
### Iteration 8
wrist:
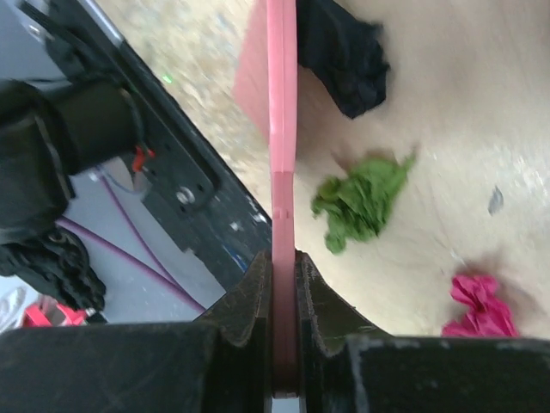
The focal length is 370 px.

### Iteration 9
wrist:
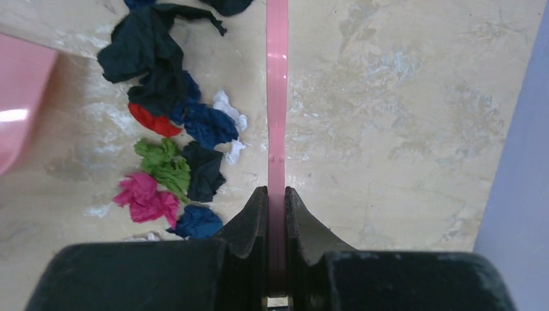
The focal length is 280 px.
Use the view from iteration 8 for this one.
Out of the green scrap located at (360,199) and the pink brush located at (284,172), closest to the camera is the pink brush.
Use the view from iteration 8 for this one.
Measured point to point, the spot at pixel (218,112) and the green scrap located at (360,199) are 12 centimetres apart.
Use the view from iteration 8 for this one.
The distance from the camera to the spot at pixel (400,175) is 20 centimetres.
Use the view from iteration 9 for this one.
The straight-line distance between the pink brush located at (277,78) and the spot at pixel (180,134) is 21 centimetres.
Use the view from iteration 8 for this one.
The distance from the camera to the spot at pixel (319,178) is 24 centimetres.
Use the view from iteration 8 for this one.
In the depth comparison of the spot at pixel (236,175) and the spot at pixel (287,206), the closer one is the spot at pixel (287,206).
